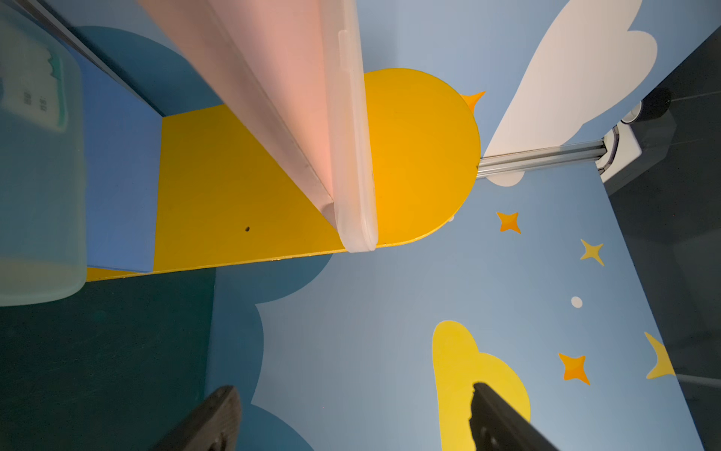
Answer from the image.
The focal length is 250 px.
Input: Quick one: depth of the spot at pixel (357,156) in cm?
Output: Around 15.2 cm
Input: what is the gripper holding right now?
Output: nothing, it's empty
Input: The spot at (439,17) and the spot at (315,347): which one is nearer to the camera?
Output: The spot at (439,17)
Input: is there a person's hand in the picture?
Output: no, there isn't
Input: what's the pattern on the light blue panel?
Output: it has cloud shapes and little stars in yellow, orange and white.
Input: How far does the spot at (564,383) lie from the point of view of this shot in cm?
Output: Around 49.2 cm
Input: What's the z-distance of the spot at (166,161) from the camera in cm?
Output: Around 33.3 cm
